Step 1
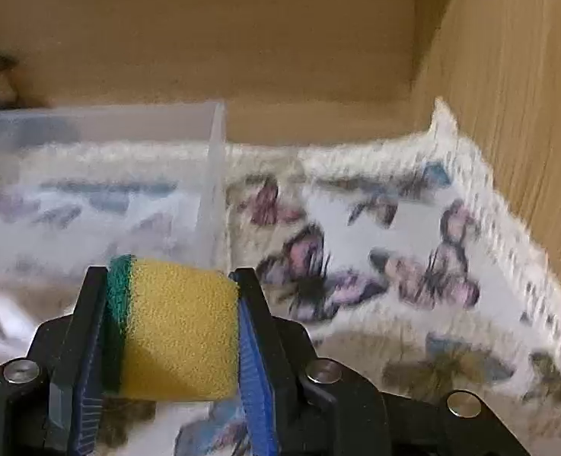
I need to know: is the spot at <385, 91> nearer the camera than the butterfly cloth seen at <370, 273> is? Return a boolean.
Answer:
False
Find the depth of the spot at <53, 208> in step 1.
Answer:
13.7 inches
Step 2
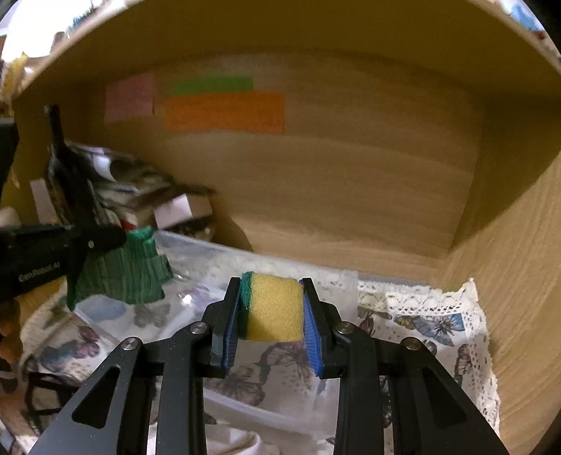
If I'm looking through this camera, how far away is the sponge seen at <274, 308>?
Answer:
4.0 inches
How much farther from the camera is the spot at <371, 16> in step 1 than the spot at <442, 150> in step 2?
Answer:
7.0 inches
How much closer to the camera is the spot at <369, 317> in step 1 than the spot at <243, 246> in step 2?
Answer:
5.5 inches
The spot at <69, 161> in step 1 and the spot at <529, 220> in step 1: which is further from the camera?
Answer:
The spot at <69, 161> in step 1
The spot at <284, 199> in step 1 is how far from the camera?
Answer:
14.2 inches
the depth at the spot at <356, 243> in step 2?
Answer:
14.3 inches
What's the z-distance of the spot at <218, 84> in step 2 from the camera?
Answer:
11.3 inches
